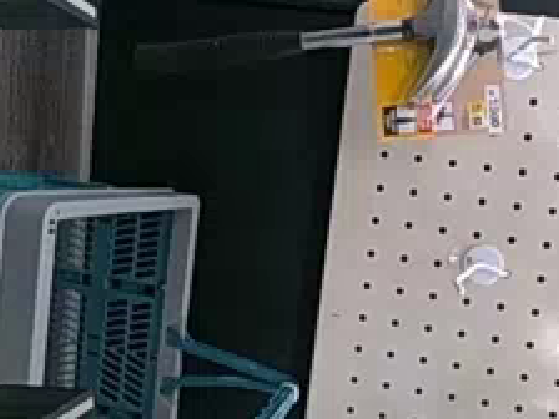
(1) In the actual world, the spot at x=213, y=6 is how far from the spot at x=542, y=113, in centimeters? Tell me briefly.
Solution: The real-world distance between the spot at x=213, y=6 and the spot at x=542, y=113 is approximately 31.0 cm.
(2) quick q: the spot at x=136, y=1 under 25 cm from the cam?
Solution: No
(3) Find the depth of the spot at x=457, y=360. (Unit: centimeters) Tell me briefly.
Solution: Looking through the camera, the spot at x=457, y=360 is about 45.4 cm away.
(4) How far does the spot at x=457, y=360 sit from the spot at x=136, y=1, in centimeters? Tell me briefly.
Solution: The distance of the spot at x=136, y=1 from the spot at x=457, y=360 is about 44.6 cm.
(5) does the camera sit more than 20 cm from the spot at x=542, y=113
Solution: Yes
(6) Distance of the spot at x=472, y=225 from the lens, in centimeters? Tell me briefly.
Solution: The spot at x=472, y=225 appears at a camera distance of 44.1 cm.
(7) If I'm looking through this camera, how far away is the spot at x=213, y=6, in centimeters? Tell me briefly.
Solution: The spot at x=213, y=6 has a depth from the camera of 51.0 cm.
